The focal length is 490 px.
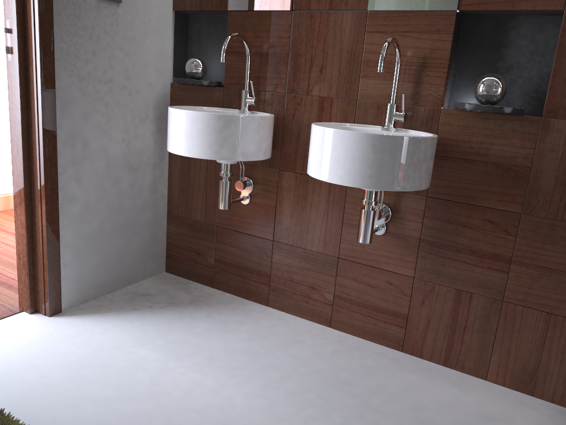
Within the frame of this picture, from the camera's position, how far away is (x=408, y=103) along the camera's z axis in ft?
5.80

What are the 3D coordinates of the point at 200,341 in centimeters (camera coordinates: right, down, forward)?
(-32, 50, 190)

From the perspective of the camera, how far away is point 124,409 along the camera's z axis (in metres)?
1.47

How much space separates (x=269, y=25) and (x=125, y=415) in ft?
5.00

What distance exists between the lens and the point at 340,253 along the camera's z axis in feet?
6.59

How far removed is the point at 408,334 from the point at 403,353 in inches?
3.3

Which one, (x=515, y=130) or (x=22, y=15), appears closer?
(x=515, y=130)

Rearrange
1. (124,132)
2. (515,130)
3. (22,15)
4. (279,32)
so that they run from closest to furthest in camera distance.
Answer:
(515,130) < (22,15) < (279,32) < (124,132)

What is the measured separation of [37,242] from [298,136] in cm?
112

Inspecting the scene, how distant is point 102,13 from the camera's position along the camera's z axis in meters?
1.92

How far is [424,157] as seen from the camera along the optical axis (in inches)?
59.1

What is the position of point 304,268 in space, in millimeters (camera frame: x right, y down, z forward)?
(92, 242, 2111)

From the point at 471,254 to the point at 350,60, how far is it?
0.84 metres

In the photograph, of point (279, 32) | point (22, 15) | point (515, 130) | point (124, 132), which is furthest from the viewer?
point (124, 132)

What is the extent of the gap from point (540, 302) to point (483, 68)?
829 millimetres

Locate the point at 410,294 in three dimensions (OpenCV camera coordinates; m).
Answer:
(0.49, 0.32, 1.89)

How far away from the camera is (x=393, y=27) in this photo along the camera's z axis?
175 cm

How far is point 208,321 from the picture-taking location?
206 centimetres

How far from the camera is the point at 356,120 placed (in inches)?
73.9

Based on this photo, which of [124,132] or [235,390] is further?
[124,132]

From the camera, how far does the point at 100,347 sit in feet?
5.89

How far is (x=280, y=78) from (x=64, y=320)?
4.30ft

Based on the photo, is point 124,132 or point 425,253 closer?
point 425,253
